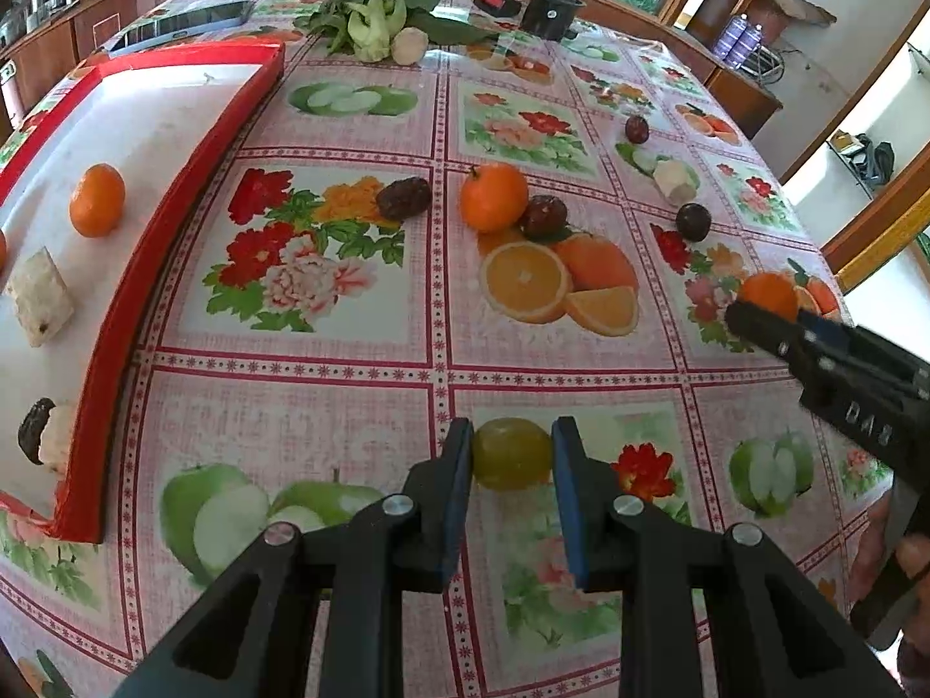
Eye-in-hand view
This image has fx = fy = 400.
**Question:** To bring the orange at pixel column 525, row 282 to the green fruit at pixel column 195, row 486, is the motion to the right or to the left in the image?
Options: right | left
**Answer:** left

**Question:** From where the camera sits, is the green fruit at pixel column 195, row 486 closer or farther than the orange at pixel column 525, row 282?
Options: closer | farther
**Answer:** closer

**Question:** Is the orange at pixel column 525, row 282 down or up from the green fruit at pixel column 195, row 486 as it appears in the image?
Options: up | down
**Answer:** up

